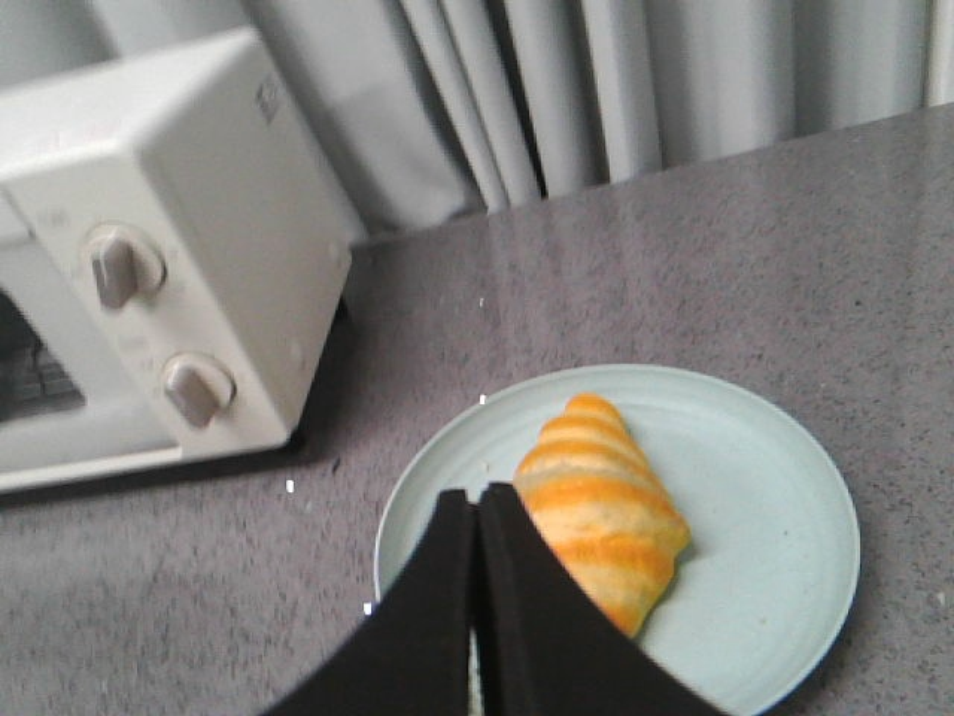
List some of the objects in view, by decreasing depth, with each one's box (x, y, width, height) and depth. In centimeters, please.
white toaster oven: [0, 30, 350, 461]; 33.6 cm
light green plate: [374, 365, 486, 351]; 29.7 cm
orange croissant: [514, 394, 176, 243]; 29.7 cm

